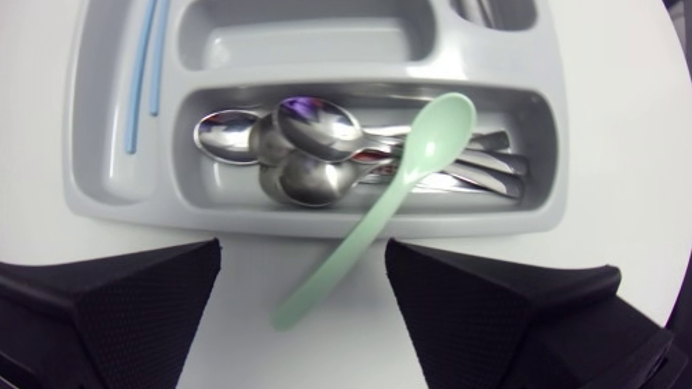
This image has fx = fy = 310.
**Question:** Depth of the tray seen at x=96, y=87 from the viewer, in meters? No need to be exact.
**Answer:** 0.15 m

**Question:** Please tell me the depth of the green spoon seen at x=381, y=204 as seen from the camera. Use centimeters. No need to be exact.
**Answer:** 13 cm

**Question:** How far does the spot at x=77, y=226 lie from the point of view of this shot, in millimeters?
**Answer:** 170 mm

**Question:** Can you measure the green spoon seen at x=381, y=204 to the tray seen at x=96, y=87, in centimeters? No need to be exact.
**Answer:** 19 cm

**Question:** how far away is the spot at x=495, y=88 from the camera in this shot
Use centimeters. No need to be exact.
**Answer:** 13 cm

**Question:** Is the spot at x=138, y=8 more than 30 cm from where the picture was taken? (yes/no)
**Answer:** no

